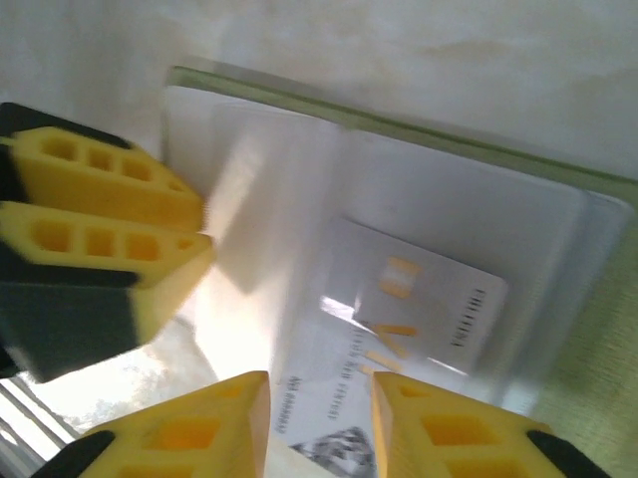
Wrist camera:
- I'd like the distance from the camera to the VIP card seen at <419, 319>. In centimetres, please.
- ~11.5 centimetres
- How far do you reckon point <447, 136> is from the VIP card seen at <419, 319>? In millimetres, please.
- ~54 millimetres
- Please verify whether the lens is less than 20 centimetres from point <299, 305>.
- Yes
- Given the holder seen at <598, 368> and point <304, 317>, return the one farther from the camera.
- Point <304, 317>
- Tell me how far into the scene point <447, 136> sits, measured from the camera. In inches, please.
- ~4.4 inches
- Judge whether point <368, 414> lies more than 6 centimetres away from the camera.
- Yes
